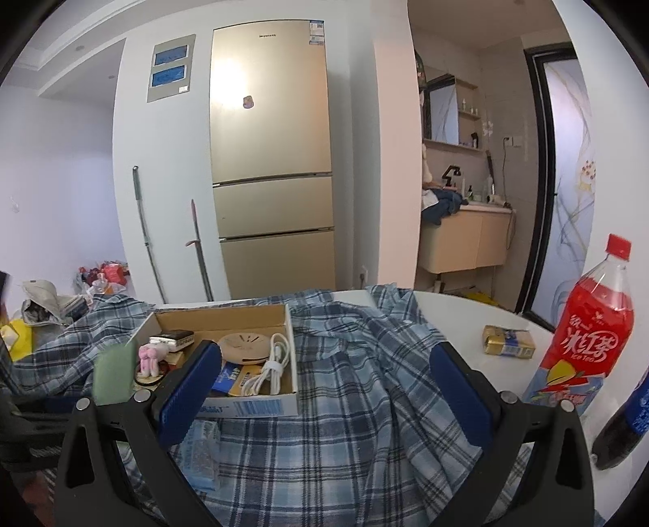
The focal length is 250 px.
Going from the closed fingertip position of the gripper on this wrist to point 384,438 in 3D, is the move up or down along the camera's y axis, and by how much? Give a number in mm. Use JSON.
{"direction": "down", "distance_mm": 119}

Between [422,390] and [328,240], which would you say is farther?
[328,240]

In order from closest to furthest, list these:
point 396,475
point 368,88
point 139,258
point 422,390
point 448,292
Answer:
point 396,475 < point 422,390 < point 368,88 < point 139,258 < point 448,292

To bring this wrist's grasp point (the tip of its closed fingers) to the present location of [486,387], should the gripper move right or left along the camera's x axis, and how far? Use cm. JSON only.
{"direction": "right", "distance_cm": 5.5}

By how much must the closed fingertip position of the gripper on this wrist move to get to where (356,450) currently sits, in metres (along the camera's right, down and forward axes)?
(0.031, 0.135, 0.063)

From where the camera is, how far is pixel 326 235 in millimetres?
1122

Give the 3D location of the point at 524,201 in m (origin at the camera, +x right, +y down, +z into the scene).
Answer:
(1.478, -0.510, 1.337)

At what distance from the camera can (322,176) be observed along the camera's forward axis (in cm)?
102.9

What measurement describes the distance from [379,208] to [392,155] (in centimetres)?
28.5

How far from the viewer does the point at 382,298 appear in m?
0.45

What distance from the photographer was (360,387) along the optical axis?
271mm

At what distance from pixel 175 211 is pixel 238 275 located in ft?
2.53

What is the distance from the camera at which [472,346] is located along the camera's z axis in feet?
1.05

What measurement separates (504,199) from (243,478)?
2.11 m

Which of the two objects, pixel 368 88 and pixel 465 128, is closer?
pixel 368 88

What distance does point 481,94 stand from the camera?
1374 mm

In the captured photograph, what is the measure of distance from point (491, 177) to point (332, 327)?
6.514ft

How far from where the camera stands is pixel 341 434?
0.21 metres

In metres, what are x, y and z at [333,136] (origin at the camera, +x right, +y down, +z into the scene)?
(0.062, -0.864, 1.440)

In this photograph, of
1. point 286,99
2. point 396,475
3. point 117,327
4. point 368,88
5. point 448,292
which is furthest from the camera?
point 448,292

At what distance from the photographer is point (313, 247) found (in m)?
1.13

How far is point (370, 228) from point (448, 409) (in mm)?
1240

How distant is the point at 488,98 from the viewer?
1.37m

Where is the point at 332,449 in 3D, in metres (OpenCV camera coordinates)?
(0.008, 0.172, 0.195)

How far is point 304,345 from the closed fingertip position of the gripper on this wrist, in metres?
0.24

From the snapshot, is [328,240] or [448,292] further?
[448,292]

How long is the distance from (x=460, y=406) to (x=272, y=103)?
3.725ft
